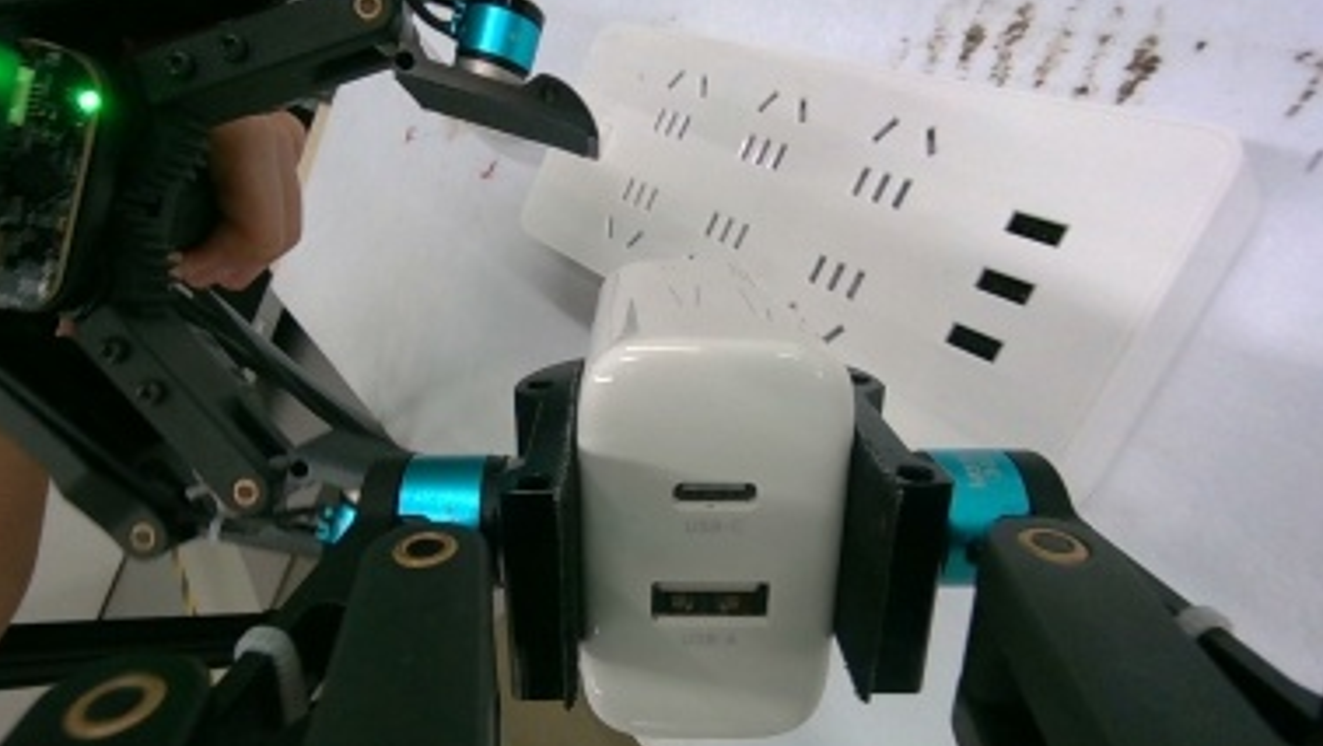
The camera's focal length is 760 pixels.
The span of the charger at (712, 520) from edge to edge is 29 mm.
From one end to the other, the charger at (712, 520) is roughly 55 mm.
